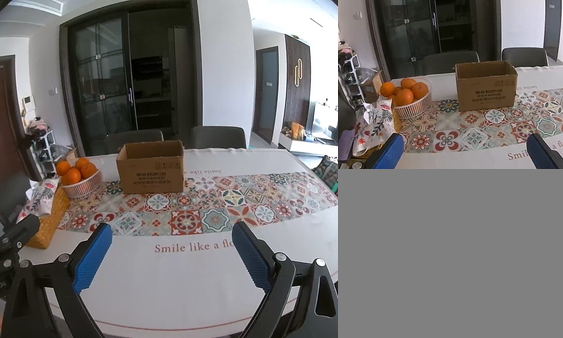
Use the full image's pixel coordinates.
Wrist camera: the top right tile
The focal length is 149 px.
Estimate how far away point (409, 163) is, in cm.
40.6
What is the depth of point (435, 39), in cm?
169.4
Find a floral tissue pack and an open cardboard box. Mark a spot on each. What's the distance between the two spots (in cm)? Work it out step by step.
Floral tissue pack: at (374, 128), depth ≈ 33.9 cm
Open cardboard box: at (485, 85), depth ≈ 54.6 cm
Offset across the image ≈ 34.0 cm
Depth offset = 54.6 - 33.9 = 20.7 cm
Distance = √(offset across the image² + depth offset²) = √(34.0² + 20.7²) = 39.8 cm
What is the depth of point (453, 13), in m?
1.73
